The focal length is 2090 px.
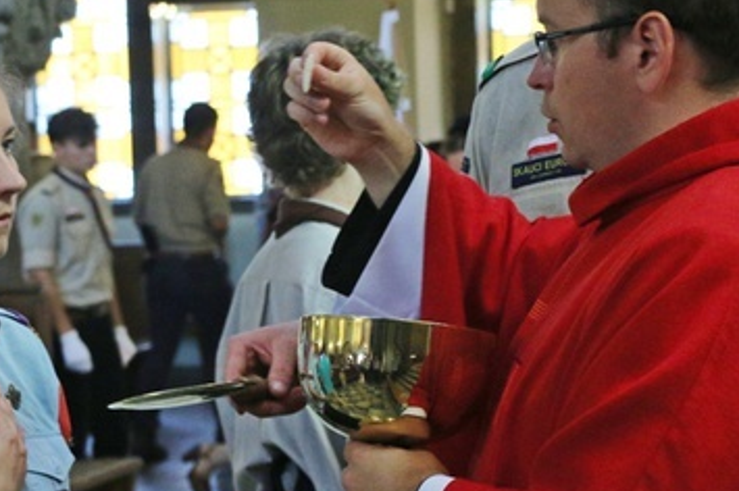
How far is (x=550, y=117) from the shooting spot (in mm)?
1908

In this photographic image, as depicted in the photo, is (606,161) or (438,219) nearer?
(606,161)

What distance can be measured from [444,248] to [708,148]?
0.47m

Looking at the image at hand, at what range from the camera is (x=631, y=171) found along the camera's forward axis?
6.02 ft

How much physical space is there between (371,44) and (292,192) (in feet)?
0.91

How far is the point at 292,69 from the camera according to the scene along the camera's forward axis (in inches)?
84.1

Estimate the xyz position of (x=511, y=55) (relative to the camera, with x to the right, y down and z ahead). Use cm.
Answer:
(18, -25, 273)

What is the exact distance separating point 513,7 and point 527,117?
1383 cm

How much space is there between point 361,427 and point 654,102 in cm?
42

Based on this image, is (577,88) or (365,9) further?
(365,9)

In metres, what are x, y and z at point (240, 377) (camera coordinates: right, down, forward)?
(-0.14, 0.14, 2.24)

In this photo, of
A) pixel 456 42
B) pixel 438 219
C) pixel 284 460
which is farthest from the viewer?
pixel 456 42

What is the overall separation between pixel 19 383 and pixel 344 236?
42cm

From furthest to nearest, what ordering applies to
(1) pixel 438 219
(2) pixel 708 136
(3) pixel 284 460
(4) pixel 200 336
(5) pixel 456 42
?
(5) pixel 456 42 → (4) pixel 200 336 → (3) pixel 284 460 → (1) pixel 438 219 → (2) pixel 708 136

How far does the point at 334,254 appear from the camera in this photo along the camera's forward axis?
2.29 m

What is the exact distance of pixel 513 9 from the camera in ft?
53.7

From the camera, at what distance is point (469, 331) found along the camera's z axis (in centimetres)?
204

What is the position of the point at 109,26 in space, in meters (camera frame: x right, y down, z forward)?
(-2.07, -1.74, 16.58)

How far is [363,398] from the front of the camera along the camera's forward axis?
1.96 m

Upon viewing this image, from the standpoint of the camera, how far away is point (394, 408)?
1.97 m

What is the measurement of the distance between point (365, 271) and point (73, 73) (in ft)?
47.8

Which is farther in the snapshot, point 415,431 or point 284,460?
point 284,460

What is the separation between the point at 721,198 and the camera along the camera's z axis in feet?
5.71
